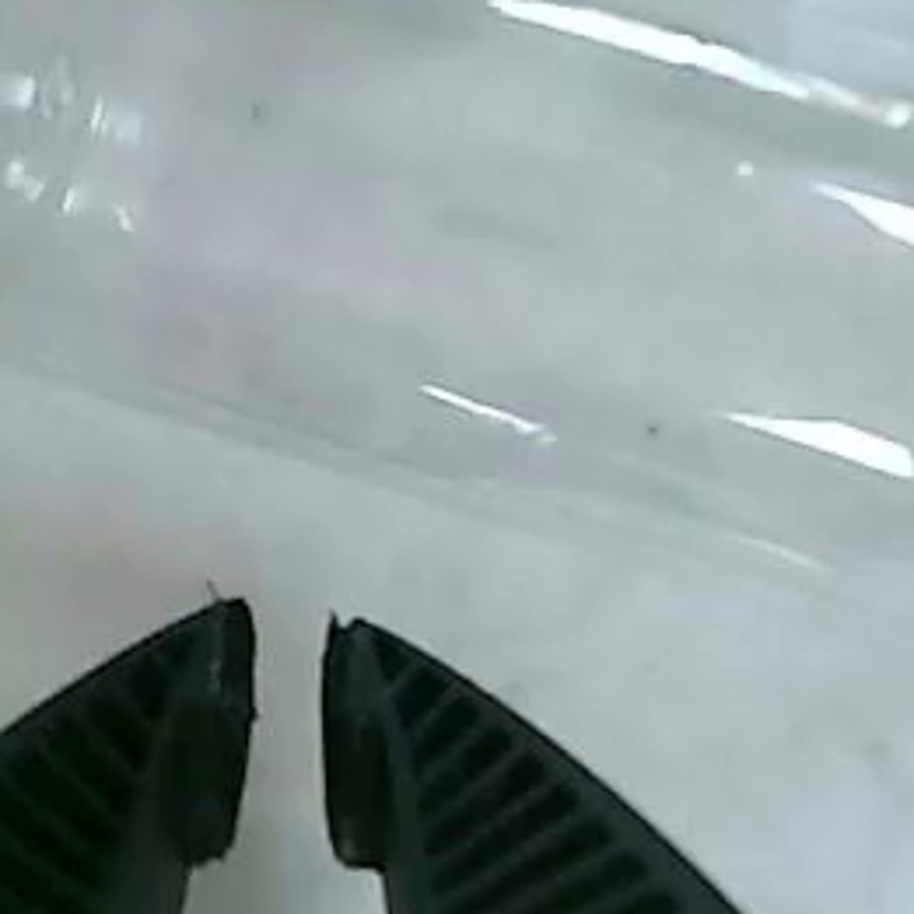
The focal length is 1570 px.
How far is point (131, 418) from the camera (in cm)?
17.8
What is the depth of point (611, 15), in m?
0.177
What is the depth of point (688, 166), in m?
0.176
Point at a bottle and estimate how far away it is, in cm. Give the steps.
Location: (439, 201)
Opposite edges: (623, 534), (778, 10)
Span in the image = sqrt((778 - 623)**2 + (534 - 10)**2) = 546 px
Real span ~ 6.1 cm
Depth = focal length * real span / span in the image = 1570 * 6.1 / 546 = 17.5 cm
